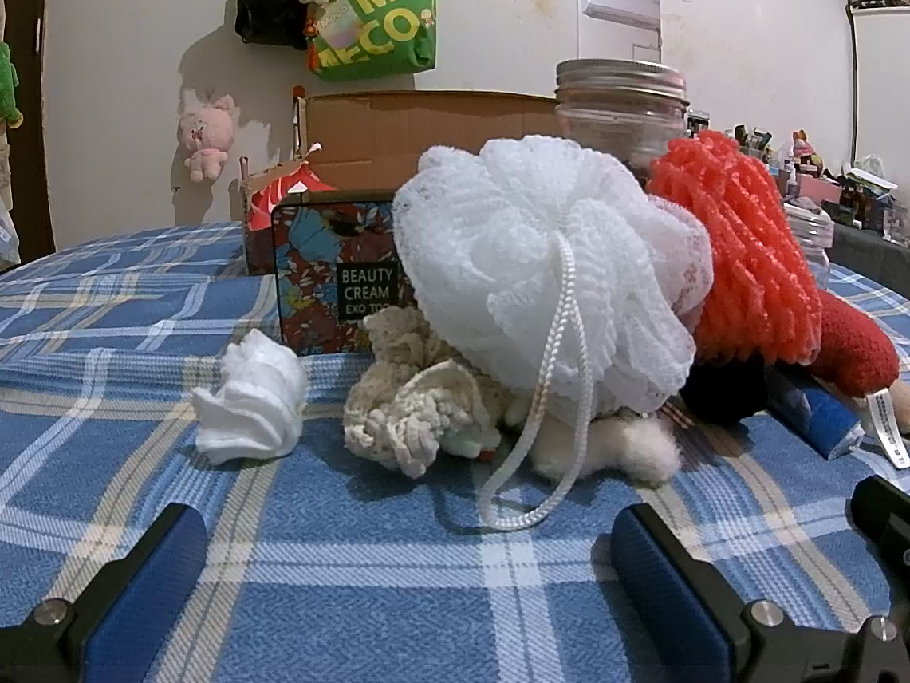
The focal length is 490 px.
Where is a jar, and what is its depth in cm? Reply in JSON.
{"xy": [626, 109], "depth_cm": 15.0}
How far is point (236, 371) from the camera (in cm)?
14.2
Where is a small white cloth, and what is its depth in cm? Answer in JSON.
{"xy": [249, 416], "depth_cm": 12.9}
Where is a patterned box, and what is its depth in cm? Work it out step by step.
Pixel: (337, 268)
Endpoints: (337, 193), (348, 351)
Size in the image = sqrt((348 - 337)^2 + (351 - 193)^2) = 158 px
Physical size ≈ 6.0 cm
Distance from the camera = focal length * physical size / size in the image = 490 * 6.0 / 158 = 18.6 cm
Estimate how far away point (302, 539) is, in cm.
11.0
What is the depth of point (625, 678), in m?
0.074
